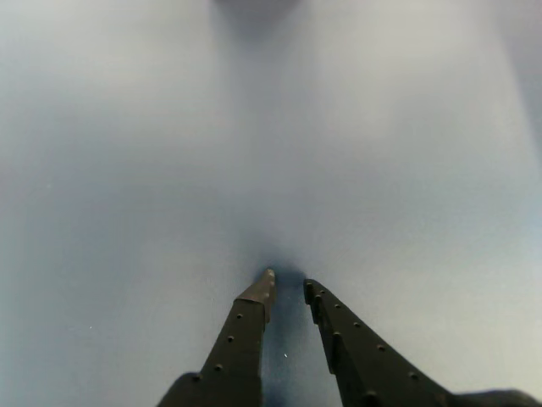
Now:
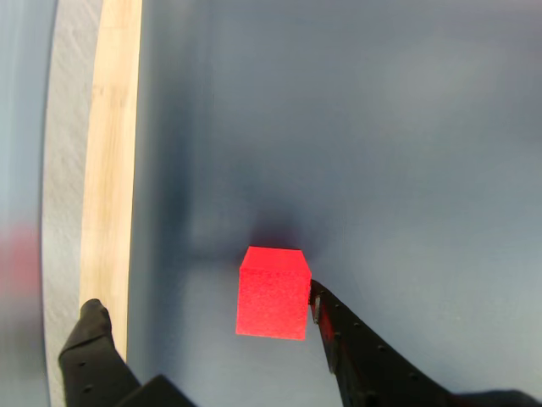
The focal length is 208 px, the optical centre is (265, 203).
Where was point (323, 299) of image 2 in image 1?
on the gripper
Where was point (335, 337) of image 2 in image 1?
on the gripper
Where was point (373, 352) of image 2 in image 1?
on the gripper
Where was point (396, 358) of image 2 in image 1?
on the gripper
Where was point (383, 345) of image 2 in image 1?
on the gripper
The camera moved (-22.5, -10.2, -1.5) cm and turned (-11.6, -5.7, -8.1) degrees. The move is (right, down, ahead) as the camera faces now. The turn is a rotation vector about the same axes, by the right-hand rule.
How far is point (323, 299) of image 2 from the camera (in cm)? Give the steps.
Match in image 1: it moves with the camera, so can't triangulate
Depth ≈ 9.9 cm
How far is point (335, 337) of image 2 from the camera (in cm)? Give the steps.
Match in image 1: it moves with the camera, so can't triangulate
Depth ≈ 8.1 cm
